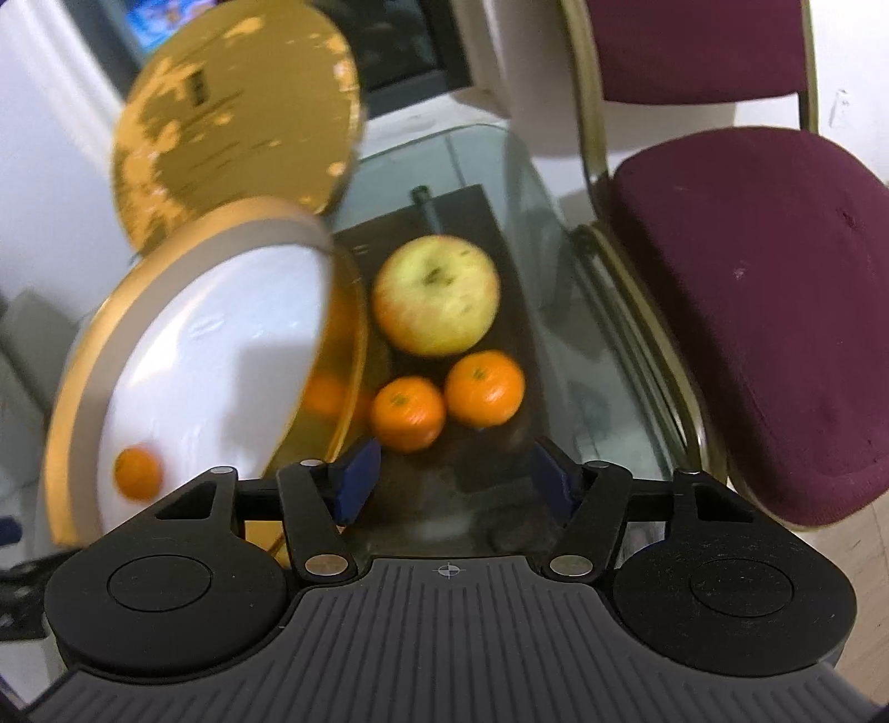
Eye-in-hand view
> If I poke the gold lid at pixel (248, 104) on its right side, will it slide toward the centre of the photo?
No
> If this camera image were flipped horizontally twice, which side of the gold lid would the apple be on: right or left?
Right
